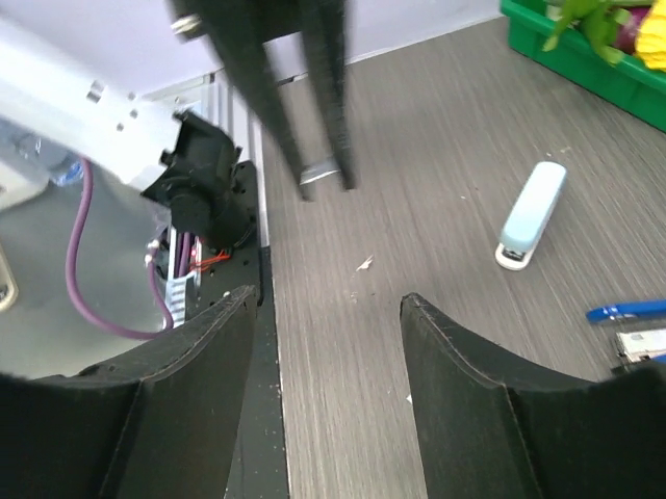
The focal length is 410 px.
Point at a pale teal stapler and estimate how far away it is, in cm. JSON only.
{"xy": [533, 213], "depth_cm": 34.8}
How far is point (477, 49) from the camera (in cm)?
52.7
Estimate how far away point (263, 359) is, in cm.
39.7
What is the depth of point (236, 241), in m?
0.447
